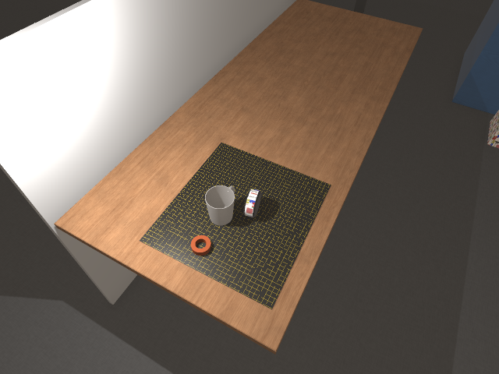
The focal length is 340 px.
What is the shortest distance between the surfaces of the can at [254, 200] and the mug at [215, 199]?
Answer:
3 cm
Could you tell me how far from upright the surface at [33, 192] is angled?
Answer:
0 deg
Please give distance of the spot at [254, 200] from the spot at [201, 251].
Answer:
21 cm
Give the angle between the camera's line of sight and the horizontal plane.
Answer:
51 deg
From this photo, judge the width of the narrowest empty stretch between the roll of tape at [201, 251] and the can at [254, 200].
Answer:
13 cm
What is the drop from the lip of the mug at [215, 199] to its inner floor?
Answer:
9 cm
